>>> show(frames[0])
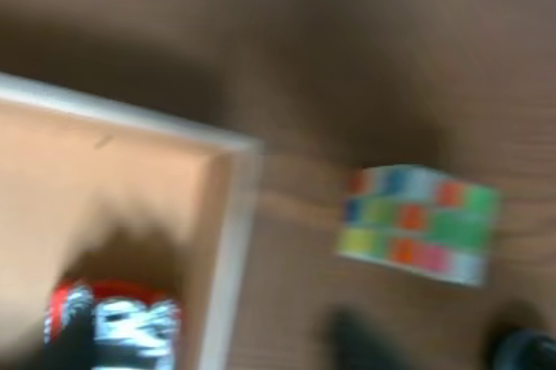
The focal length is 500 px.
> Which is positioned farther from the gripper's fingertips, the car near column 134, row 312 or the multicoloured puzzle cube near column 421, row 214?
the multicoloured puzzle cube
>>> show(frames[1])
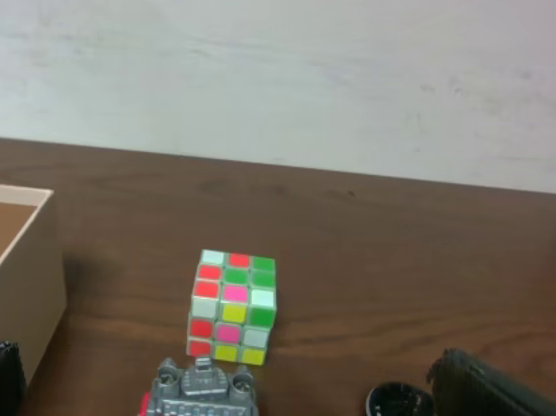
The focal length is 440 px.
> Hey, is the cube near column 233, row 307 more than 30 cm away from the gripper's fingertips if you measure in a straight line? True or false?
false
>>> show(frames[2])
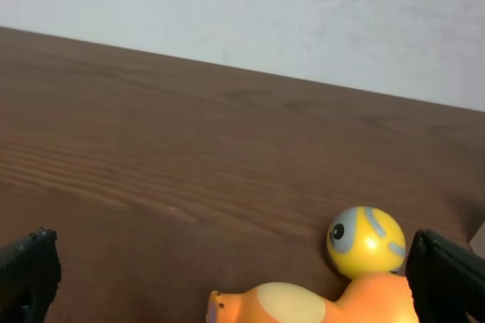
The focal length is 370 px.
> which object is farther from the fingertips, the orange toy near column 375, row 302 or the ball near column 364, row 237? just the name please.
the ball
